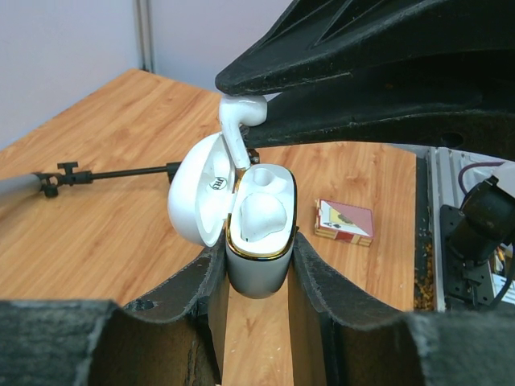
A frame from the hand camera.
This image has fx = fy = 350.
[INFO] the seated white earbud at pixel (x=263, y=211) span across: 0.6in
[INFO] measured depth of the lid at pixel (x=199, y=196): 4.2in
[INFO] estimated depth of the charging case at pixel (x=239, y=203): 4.7in
